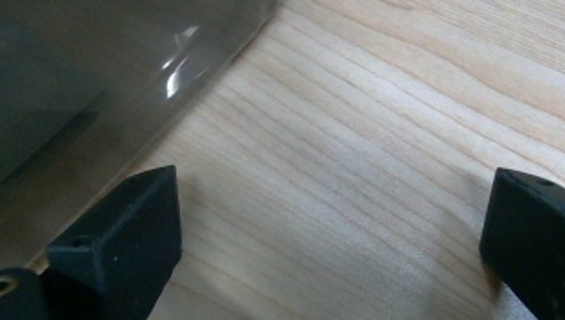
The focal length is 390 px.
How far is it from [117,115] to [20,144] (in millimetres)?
29

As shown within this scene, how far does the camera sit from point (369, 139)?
0.384ft

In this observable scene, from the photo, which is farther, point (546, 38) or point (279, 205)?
point (546, 38)

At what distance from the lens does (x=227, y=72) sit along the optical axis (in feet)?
0.43

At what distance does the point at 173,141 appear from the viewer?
0.12m

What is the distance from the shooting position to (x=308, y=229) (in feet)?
0.34

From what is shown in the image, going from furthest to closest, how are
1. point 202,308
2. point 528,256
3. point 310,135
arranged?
point 310,135, point 202,308, point 528,256

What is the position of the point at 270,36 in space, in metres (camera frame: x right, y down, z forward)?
(-0.004, -0.043, 0.140)

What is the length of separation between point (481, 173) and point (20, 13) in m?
0.17

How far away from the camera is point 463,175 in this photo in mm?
110

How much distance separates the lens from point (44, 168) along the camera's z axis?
11.5cm

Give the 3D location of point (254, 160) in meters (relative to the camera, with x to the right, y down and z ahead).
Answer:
(-0.008, 0.000, 0.115)

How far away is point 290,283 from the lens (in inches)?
3.82

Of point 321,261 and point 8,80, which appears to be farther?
point 8,80

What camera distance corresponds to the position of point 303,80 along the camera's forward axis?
0.13 metres

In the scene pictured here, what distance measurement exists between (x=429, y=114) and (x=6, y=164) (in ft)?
0.42

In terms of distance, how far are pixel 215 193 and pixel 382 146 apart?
51 millimetres

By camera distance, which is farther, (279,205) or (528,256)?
(279,205)

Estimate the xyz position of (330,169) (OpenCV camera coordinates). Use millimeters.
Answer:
(14, 3, 112)

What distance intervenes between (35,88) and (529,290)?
0.488 feet

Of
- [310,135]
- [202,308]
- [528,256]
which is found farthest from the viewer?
[310,135]

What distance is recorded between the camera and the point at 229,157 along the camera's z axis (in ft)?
0.38

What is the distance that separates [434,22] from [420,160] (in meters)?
0.06
